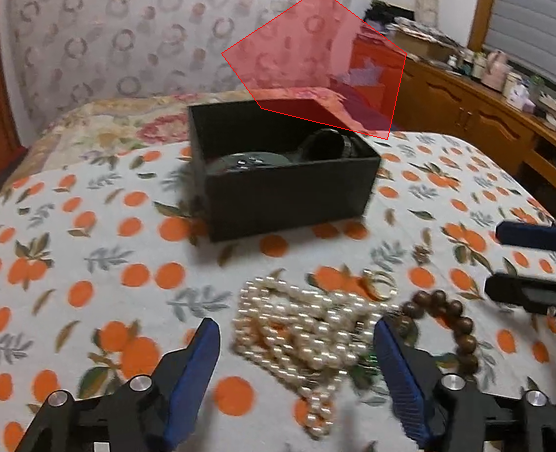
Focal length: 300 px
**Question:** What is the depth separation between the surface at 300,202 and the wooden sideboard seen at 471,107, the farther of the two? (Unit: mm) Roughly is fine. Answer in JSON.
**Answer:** {"answer_mm": 1012}

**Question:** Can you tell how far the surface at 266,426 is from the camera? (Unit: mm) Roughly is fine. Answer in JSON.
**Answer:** {"answer_mm": 123}

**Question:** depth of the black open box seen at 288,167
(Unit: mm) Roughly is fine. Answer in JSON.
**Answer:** {"answer_mm": 188}

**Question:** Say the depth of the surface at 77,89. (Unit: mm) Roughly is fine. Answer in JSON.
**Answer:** {"answer_mm": 1534}

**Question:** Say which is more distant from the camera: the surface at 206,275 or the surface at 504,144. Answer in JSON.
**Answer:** {"answer": "surface at 504,144"}

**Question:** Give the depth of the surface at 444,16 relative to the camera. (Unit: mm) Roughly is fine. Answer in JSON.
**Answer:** {"answer_mm": 1520}

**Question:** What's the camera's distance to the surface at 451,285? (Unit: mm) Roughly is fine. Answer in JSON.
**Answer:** {"answer_mm": 197}

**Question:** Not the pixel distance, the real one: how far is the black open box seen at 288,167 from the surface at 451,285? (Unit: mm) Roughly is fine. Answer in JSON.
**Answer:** {"answer_mm": 146}

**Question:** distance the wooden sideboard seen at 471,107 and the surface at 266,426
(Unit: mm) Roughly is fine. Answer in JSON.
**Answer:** {"answer_mm": 1627}

